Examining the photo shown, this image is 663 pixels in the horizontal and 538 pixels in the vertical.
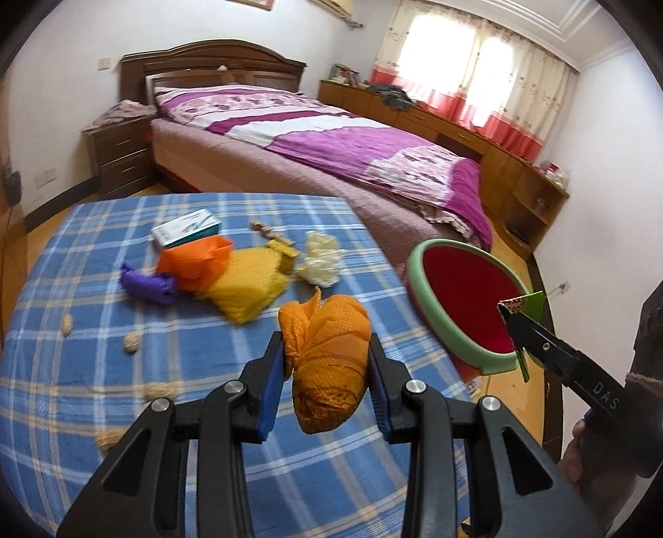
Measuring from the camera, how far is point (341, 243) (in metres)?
0.387

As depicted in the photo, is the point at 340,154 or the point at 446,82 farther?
the point at 446,82

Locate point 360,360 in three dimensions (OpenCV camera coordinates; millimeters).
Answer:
(13, 35, 99)

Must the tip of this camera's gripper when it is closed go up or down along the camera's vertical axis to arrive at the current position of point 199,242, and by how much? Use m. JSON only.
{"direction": "up", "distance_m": 0.066}

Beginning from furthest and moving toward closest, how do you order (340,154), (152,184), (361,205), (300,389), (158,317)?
(152,184)
(340,154)
(361,205)
(158,317)
(300,389)

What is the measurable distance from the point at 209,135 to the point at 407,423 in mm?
1326

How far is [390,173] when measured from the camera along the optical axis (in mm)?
794

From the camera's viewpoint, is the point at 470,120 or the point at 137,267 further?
the point at 470,120

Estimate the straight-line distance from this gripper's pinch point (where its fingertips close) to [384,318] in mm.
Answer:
180

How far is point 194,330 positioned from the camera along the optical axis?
0.223 m

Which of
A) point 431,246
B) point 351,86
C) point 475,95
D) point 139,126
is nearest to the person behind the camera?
point 431,246

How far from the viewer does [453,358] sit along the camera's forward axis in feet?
0.944

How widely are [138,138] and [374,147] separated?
1438 millimetres

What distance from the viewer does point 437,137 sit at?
247.1 cm

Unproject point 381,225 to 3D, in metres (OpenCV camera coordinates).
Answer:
(0.164, -0.150, 0.763)

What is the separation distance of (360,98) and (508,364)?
3348 millimetres

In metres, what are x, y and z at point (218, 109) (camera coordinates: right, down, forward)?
(-0.717, -1.070, 1.289)

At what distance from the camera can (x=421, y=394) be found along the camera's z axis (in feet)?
0.242

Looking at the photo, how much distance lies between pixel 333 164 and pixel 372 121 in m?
1.569

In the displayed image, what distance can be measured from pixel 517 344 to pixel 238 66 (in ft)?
8.550

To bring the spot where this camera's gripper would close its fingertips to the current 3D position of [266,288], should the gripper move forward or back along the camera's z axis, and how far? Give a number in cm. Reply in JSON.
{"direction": "forward", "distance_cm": 11.1}

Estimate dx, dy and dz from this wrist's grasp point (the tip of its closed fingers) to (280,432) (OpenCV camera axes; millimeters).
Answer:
(-39, 95, 46)

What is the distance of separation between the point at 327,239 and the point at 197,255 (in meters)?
0.161

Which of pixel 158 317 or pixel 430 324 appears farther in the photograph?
pixel 430 324

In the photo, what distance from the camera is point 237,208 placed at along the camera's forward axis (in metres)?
0.394

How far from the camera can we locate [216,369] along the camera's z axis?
0.202 m

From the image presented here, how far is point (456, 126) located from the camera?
229.4 cm
